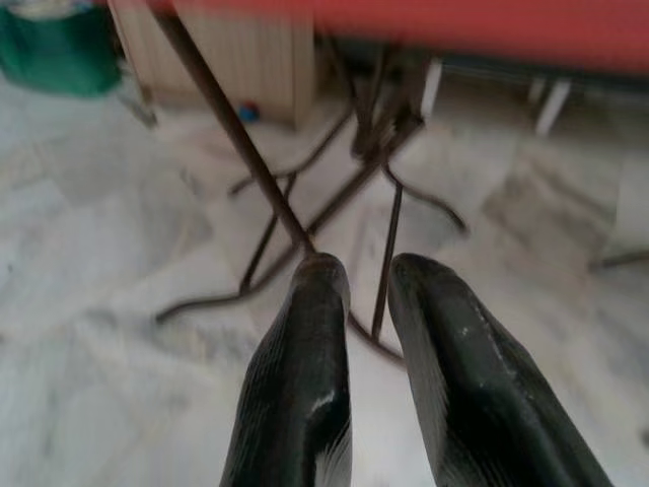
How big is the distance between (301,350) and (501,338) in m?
0.032

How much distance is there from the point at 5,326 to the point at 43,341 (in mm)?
94

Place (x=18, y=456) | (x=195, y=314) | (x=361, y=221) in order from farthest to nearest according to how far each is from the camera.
(x=361, y=221), (x=195, y=314), (x=18, y=456)

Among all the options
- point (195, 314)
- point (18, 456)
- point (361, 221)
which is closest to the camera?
point (18, 456)

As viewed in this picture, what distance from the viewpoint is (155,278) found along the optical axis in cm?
90.5

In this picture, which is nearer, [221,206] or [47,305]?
[47,305]

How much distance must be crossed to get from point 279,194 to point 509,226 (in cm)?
78.8

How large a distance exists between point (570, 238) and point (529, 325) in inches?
11.73

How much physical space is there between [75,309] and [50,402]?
0.626ft

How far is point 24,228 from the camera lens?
3.260 feet

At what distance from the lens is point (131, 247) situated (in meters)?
0.961

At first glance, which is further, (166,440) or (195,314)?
(195,314)

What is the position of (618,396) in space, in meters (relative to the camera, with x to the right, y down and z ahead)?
(0.559, 0.296, 0.784)

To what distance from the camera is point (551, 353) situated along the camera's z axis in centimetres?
82.0

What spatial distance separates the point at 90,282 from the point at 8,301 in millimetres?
163

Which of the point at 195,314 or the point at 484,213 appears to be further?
the point at 484,213

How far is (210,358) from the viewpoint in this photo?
791 mm

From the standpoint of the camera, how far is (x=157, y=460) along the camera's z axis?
0.670 metres

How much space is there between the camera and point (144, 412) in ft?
2.373

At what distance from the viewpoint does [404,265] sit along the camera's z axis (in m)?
0.092

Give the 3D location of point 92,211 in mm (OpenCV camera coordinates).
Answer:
(-591, -75, 1039)

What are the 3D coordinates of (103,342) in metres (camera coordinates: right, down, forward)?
(-0.439, 0.201, 0.812)

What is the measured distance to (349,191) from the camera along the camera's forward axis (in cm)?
58.2
